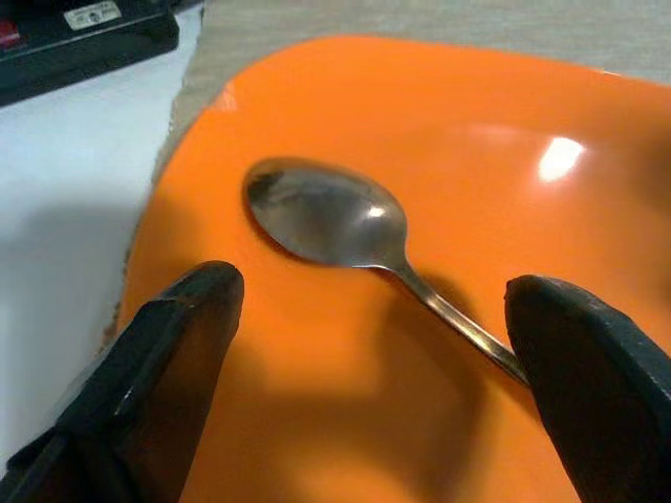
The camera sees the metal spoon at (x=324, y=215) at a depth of 13.0 cm.
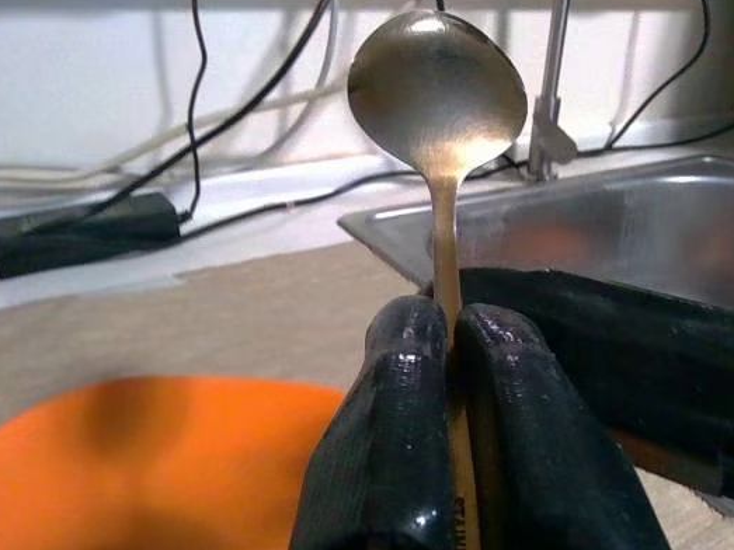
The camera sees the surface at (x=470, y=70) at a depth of 13.7 cm.
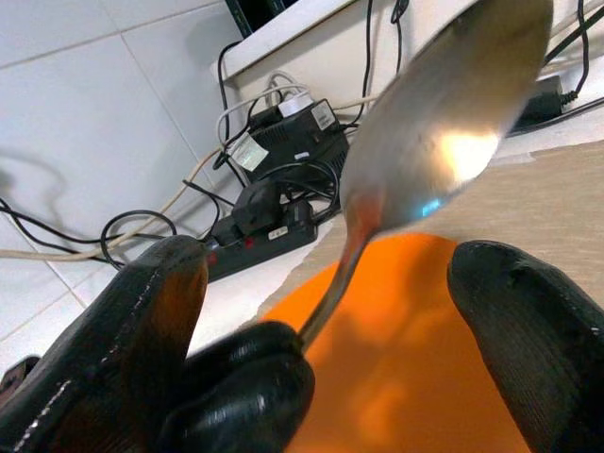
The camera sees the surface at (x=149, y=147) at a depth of 61.5 cm.
